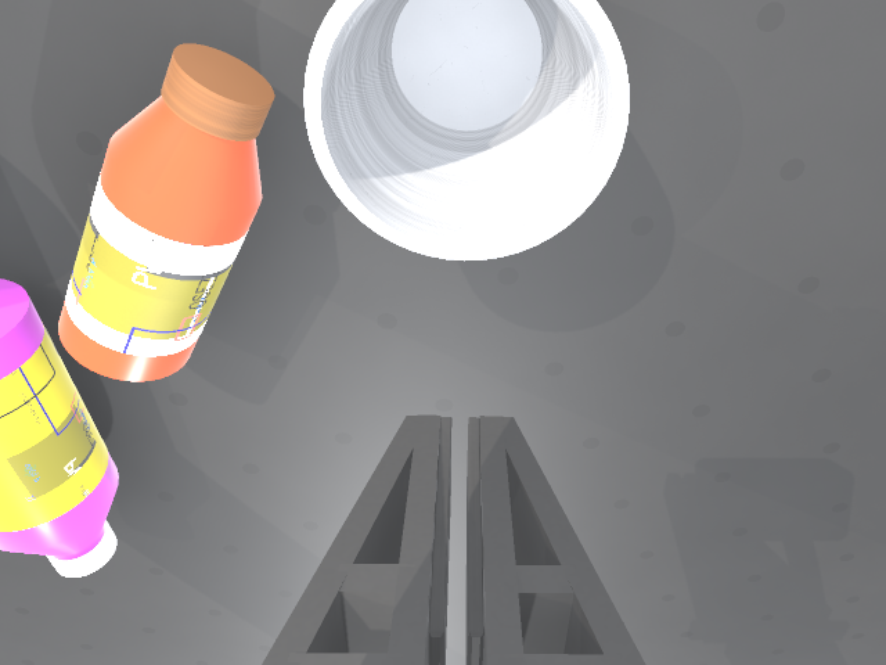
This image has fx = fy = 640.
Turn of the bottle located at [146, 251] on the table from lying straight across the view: 60°
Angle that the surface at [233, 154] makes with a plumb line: 37°
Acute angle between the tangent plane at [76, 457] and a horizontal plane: 77°
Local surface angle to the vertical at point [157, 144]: 53°
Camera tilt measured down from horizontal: 51°
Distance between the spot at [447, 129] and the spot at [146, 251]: 4 inches
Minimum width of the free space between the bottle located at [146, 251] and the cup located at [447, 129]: 1 inch
